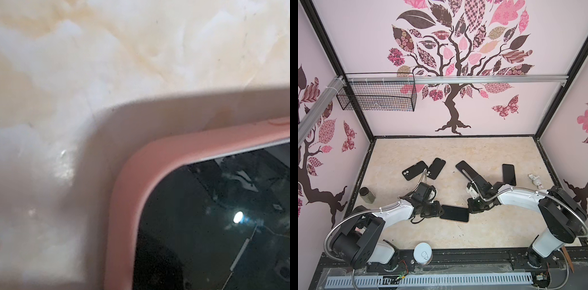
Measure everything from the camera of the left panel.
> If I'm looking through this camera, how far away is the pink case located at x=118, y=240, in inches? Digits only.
3.4
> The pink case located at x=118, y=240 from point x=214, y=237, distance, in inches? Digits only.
1.1
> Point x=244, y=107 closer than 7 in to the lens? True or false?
true
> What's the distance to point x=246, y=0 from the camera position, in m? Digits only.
0.102
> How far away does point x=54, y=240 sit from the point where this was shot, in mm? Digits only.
89
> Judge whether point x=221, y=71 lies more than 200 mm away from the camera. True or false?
false
